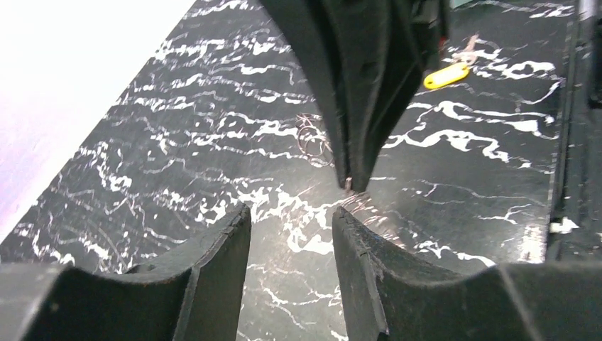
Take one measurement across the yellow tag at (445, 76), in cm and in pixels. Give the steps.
Actual size ≈ 5.2 cm
Endpoints: (425, 85), (468, 67)
Apparent size = √((468 − 425)² + (85 − 67)²) = 47 px
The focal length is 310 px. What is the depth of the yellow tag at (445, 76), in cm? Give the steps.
Depth = focal length × actual size / apparent size = 310 × 5.2 / 47 = 34.3 cm
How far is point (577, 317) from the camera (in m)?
0.030
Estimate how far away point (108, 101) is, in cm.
61.8
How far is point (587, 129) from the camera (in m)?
0.280
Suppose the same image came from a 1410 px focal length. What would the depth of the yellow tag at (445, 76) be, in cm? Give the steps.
Depth = focal length × actual size / apparent size = 1410 × 5.2 / 47 = 156.0 cm
